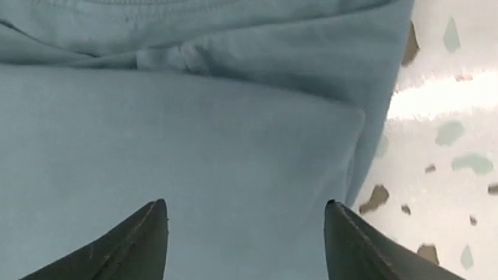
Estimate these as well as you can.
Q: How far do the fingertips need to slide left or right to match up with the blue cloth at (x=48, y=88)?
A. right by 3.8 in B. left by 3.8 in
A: B
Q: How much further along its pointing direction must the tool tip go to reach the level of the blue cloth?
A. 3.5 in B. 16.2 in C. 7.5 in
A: A
